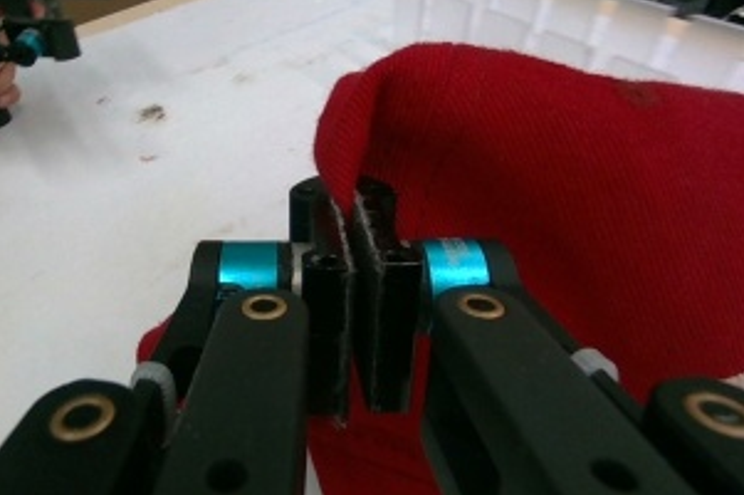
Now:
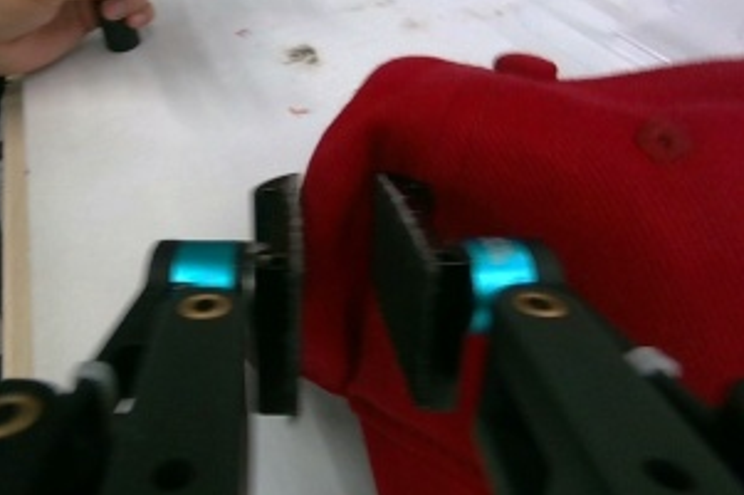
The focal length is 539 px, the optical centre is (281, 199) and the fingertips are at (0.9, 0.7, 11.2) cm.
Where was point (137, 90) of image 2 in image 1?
[9, 159]
